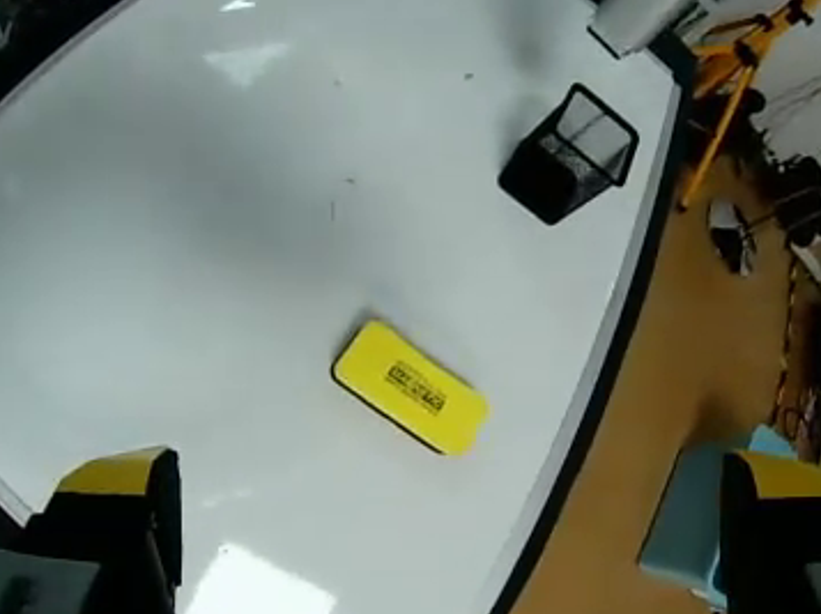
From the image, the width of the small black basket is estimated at 7.4 cm.
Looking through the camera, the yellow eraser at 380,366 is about 32.4 cm away.
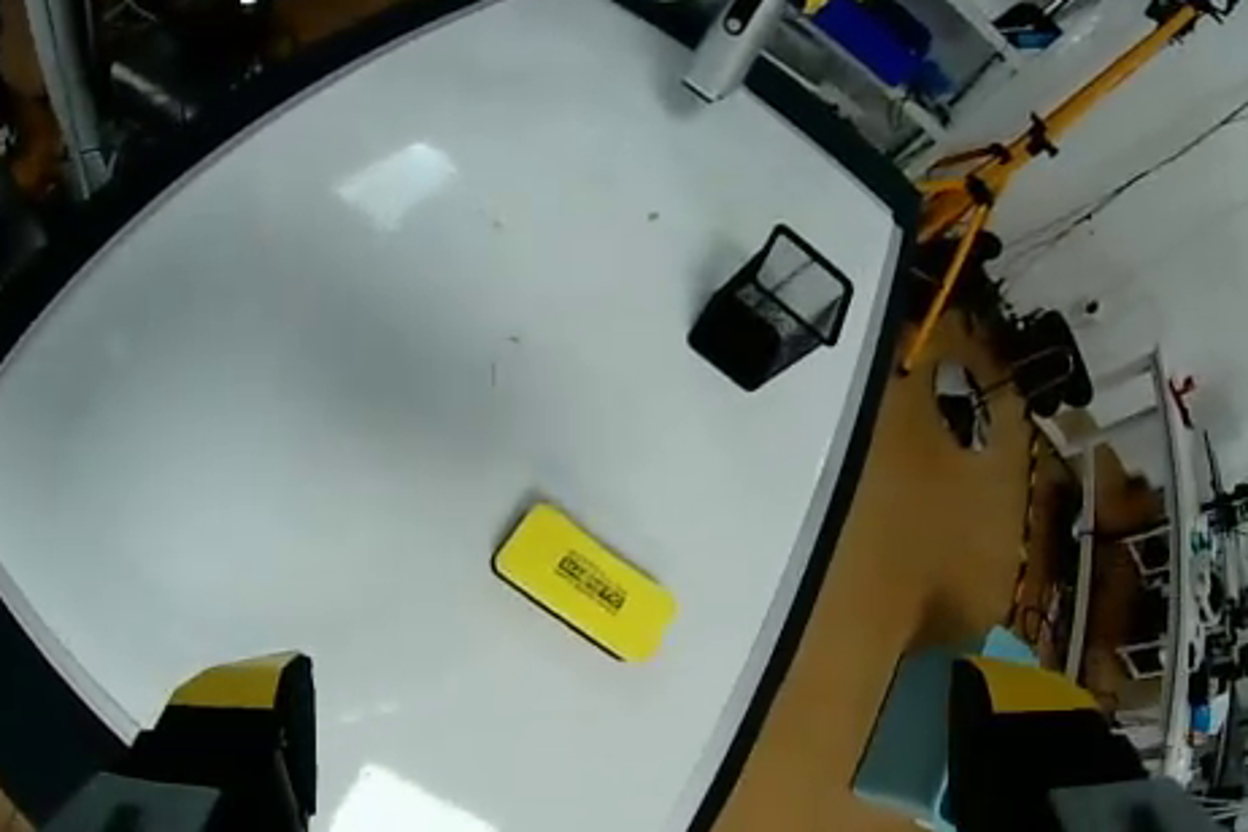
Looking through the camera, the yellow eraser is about 32.4 cm away.
